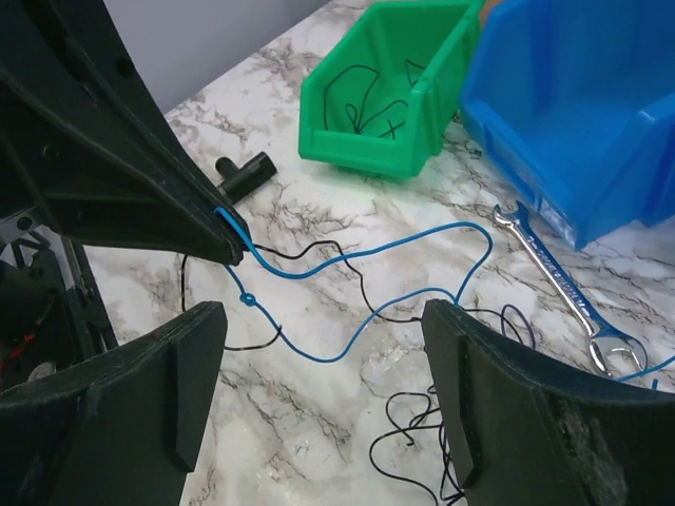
how far in front of the tool tip is the small silver wrench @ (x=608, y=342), along the approach
(Unit: inches) Use a full sentence.
Along where the gripper points, the separation between its tips and the small silver wrench is 1.4 in.

How deep is the green bin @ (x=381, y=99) relative to the fingertips, in the gripper's pointing direction? (Unit: inches) Use a full sentence.
The along-axis distance from the fingertips to the green bin works out to 13.2 in.

